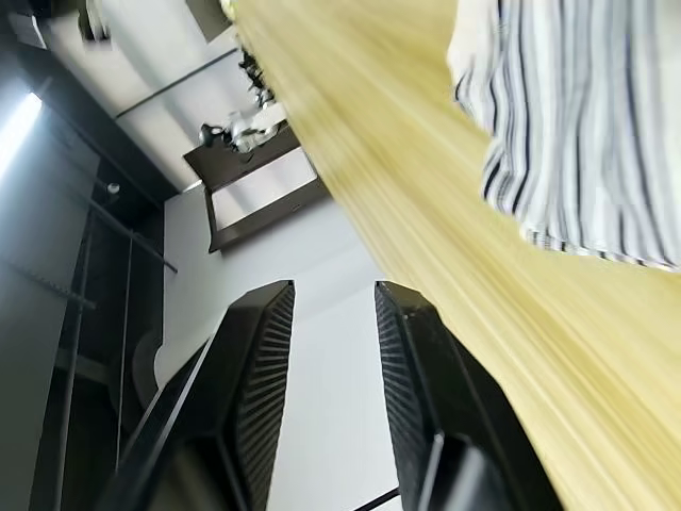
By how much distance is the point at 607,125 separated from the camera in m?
0.121

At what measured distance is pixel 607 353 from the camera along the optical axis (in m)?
0.191

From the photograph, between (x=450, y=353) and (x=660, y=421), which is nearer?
(x=450, y=353)

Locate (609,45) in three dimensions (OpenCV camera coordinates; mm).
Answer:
(90, -77, 107)

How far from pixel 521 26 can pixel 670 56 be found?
0.061m

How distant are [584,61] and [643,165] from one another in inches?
1.72

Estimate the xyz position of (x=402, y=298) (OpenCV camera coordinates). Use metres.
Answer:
(0.014, 0.006, 0.077)

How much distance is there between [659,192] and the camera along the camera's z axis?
115mm

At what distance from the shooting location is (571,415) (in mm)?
272

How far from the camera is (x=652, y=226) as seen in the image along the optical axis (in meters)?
0.121

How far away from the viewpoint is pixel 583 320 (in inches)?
7.78

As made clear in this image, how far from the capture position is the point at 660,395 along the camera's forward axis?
0.542 feet

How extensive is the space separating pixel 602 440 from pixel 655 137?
0.239 m

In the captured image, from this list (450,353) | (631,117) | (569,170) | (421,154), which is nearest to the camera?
(450,353)

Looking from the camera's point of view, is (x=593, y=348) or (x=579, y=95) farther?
(x=593, y=348)

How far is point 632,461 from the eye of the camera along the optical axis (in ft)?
0.712

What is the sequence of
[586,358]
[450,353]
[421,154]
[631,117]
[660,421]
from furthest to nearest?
1. [421,154]
2. [586,358]
3. [660,421]
4. [631,117]
5. [450,353]

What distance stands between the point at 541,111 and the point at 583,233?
5.7cm

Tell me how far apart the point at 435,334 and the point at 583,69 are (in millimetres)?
125

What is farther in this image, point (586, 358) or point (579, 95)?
point (586, 358)

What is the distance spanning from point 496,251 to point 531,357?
11.0 cm

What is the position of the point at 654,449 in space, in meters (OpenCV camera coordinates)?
(0.187, 0.106, 0.189)

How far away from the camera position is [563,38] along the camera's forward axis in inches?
4.73
